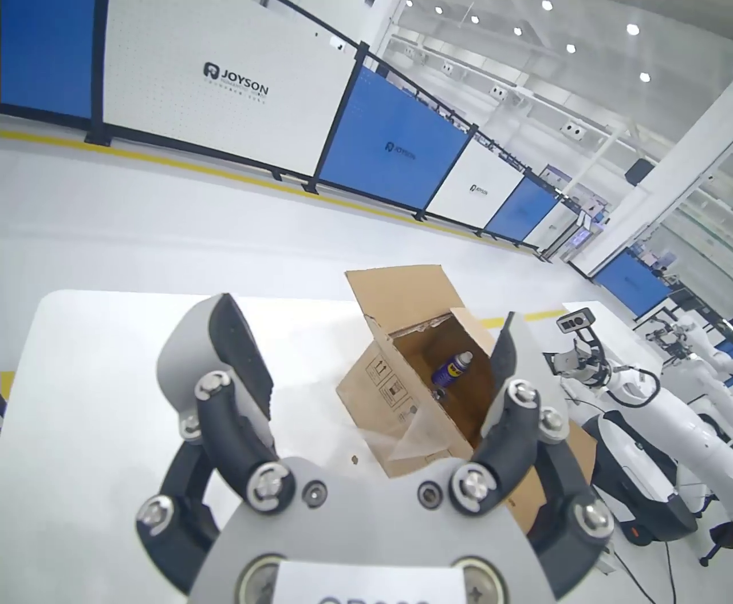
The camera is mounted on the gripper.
Q: How far would I have to move to get from the spot at pixel (437, 172) to the blue spray can at (452, 368) in a straight line? [m] Leave out the unit.
A: 2.93
Q: Tell me the distance from the viewpoint to the blue spray can at (452, 368). [m] Leave out the unit.
A: 0.53
Q: What's the camera depth reading for the spot at pixel (179, 218)? [m] Leave out the unit.
A: 1.45
Q: How far into the scene is the spot at pixel (554, 309), counting from the camera? [m] Leave out the unit.
A: 3.45
Q: what depth is the spot at pixel (168, 552) at
[m] Leave out the unit.
A: 0.05
Q: the spot at pixel (513, 213) or the spot at pixel (437, 172) nearer to camera
A: spot at pixel (437, 172)
Q: Between the spot at pixel (540, 205) and the spot at pixel (179, 218), how far is it? [m] Leave out the unit.
A: 4.74
